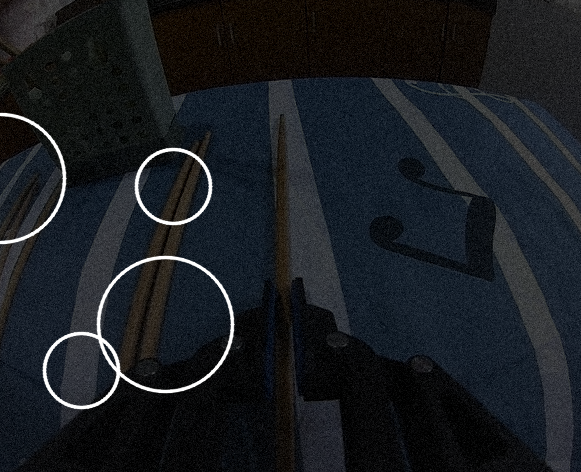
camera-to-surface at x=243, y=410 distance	10cm
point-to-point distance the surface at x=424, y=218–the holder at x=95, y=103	24cm
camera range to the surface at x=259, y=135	22cm
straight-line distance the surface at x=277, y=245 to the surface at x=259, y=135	12cm
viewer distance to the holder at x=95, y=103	15cm
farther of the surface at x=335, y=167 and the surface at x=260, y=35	the surface at x=260, y=35
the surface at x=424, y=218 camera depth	16cm
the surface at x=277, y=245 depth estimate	14cm
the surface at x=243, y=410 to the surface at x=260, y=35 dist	132cm
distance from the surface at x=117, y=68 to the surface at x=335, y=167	17cm
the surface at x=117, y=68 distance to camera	13cm
